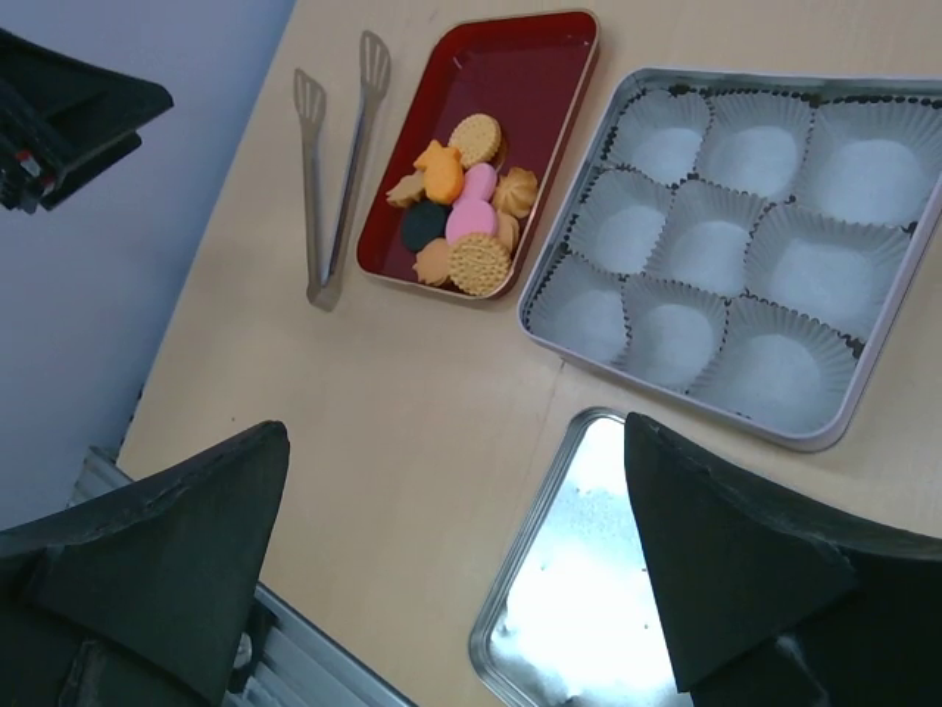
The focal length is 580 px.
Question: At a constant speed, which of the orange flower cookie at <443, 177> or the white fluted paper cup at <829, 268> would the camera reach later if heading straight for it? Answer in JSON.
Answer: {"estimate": "the orange flower cookie"}

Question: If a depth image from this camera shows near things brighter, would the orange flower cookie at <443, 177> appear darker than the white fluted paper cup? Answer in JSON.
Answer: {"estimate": "yes"}

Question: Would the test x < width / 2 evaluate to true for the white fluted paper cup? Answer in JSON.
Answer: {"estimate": "no"}

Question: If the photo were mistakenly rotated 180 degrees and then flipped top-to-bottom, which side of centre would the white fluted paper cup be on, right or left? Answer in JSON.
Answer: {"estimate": "left"}

